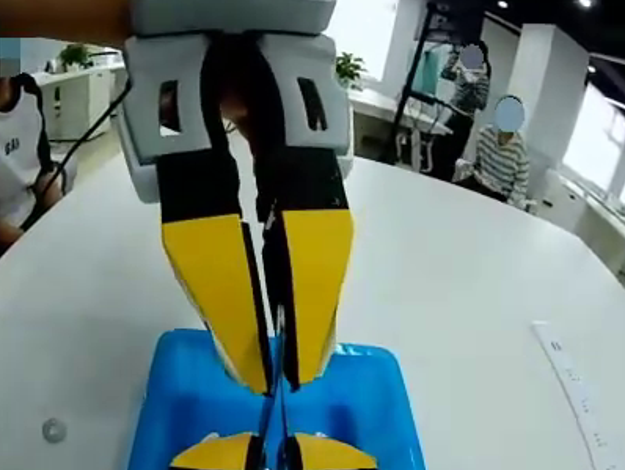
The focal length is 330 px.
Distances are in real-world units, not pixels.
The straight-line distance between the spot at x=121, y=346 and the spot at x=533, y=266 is 57.2 cm.
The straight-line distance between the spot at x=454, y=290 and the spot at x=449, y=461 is 20.3 cm.
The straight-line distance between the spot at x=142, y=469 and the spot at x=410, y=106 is 228.9 cm.
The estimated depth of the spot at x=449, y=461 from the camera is 16.4 cm.
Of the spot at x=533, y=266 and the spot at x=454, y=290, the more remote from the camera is the spot at x=533, y=266.
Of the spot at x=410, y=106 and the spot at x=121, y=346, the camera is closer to the spot at x=121, y=346.
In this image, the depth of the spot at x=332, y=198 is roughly 9.6 cm.
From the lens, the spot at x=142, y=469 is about 9.0 cm away.
